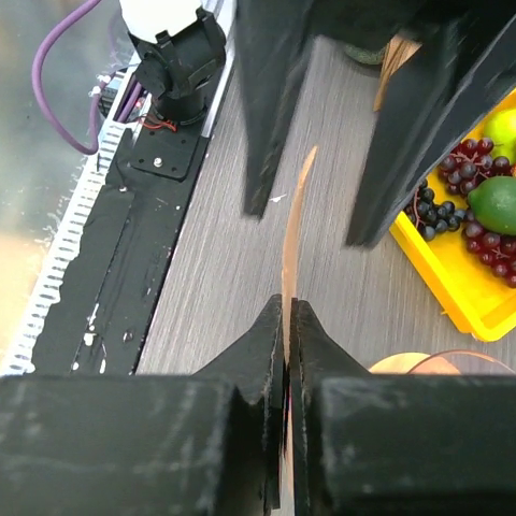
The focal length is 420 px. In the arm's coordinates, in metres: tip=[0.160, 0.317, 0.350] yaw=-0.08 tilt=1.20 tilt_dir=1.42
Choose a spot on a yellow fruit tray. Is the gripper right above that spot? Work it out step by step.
Yellow fruit tray: pixel (496, 311)
Going straight down, the gripper lands at: (238, 368)
Gap right in the picture ≈ 0.303 m
Gap up in the picture ≈ 0.071 m
Picture right, in the arm's axes = (cos(yaw), sin(yaw)) = (cos(-0.08), sin(-0.08)) = (0.997, -0.080)
Picture up, in the arm's axes = (-sin(yaw), cos(yaw)) = (0.080, 0.997)
Move = gap right × picture right + gap up × picture up = 0.303 × (0.997, -0.080) + 0.071 × (0.080, 0.997) = (0.308, 0.047) m
Target = tip + move = (0.160, 0.317) + (0.308, 0.047) = (0.468, 0.364) m
Length of the move = √(0.308² + 0.047²) = 0.312 m
Lined up (within 0.02 m)? 0.312 ≥ 0.02, so no
